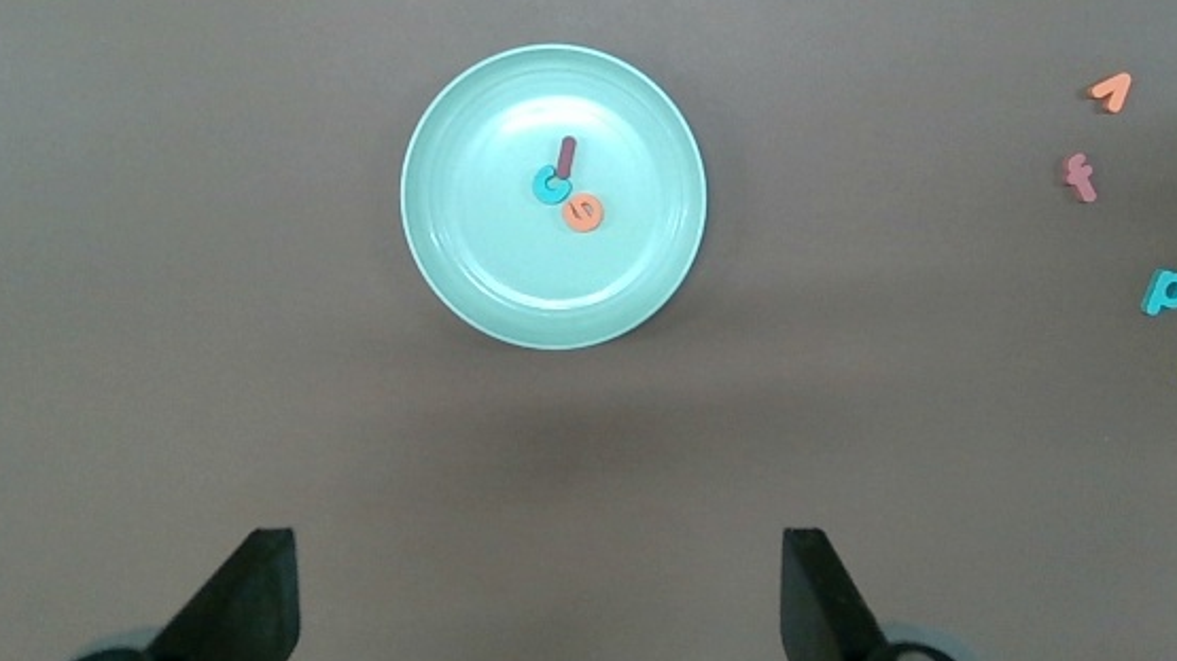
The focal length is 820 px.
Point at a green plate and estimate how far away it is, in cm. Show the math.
Location: (490, 221)
Edges: (401, 197), (705, 197)
Size in pixels = 705 - 401 = 304 px
Real size ~ 19.6 cm
Depth = focal length * real size / size in pixels = 820 * 19.6 / 304 = 52.9 cm
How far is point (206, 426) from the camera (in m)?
0.58
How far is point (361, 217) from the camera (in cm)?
55.9
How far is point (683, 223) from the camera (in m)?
0.54
